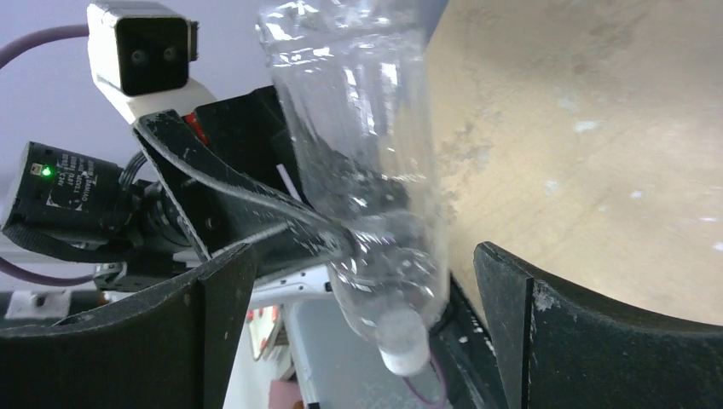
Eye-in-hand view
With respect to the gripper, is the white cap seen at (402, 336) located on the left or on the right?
With the gripper as reference, the white cap seen at (402, 336) sits to the right.
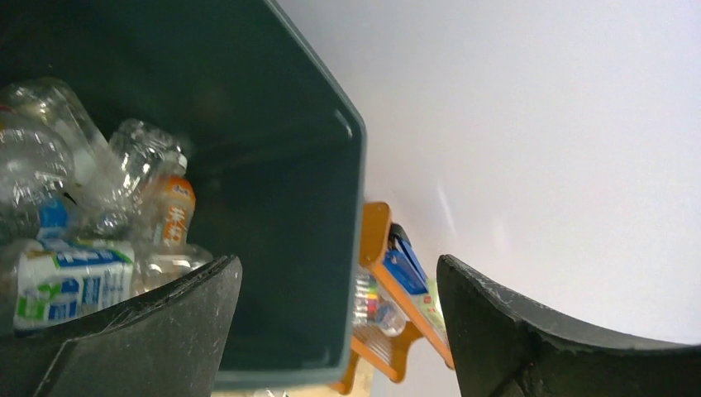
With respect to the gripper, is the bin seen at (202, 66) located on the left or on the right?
With the gripper as reference, the bin seen at (202, 66) sits to the left.
